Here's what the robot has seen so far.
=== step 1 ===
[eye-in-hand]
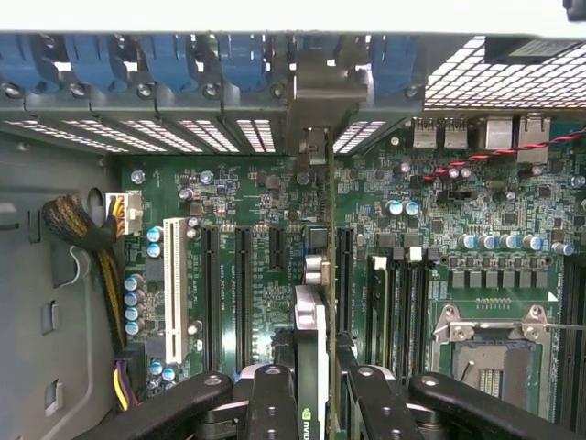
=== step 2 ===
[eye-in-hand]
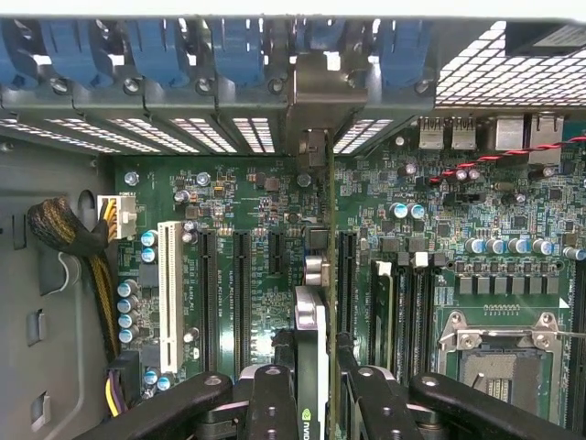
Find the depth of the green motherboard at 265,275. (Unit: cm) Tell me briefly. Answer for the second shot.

About 21.4 cm.

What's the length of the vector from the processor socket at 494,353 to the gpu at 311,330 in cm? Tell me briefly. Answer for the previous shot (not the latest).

Straight line: 15.5 cm.

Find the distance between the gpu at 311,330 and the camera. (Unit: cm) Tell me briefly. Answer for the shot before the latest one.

13.6 cm, roughly.

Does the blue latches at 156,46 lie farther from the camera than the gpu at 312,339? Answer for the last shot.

no

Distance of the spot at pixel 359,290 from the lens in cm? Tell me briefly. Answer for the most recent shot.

21.5 cm, roughly.

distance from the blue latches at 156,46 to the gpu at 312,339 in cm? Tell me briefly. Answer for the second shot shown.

approx 10.4 cm

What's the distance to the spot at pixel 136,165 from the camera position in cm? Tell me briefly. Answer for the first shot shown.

The camera is 21.8 cm from the spot at pixel 136,165.

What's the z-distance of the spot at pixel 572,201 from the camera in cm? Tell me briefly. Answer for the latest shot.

About 21.3 cm.

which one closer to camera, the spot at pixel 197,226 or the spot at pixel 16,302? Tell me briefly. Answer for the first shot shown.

The spot at pixel 16,302 is closest.

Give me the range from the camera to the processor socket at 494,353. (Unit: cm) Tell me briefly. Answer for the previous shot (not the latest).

Looks like 22.5 cm.

